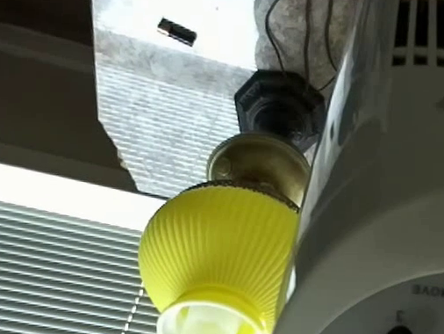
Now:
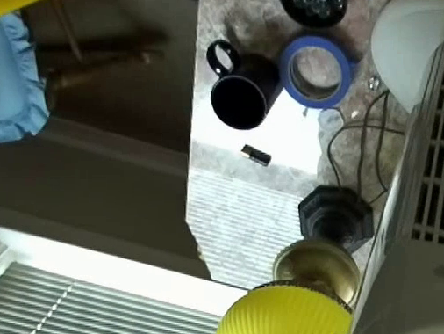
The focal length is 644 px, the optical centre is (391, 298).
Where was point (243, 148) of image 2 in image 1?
[160, 24]
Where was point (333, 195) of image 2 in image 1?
[275, 81]
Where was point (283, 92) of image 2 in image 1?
out of view
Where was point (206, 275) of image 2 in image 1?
[130, 186]
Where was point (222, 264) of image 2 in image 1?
[148, 172]
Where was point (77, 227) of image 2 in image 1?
out of view
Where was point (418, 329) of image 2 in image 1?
[420, 193]
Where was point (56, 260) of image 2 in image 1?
out of view
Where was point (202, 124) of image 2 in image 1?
out of view
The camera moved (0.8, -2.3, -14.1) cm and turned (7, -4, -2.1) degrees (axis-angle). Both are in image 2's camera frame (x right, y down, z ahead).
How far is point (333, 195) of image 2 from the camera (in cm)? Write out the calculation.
Same point in image 1: (275, 81)
Lens distortion: small
Corrected for the turn = (275, 81) rotated by (-7, 4, 2.1) degrees = (330, 164)
Disparity in y = 164 - 195 = -31 px
Pixels from centre = 164 - 298 = -134 px
Depth = (focal length * move down - pixels from centre * move ahead) / disparity = (644 * (-2.3) - (-134) * (-14.1)) / (-31) = (-1481.2 - 1889.4) / (-31) = -3370.6 / (-31) = 108.7 cm
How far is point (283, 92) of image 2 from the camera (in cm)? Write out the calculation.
Same point in image 1: out of view, so can't triangulate
Estimated depth: about 99.5 cm
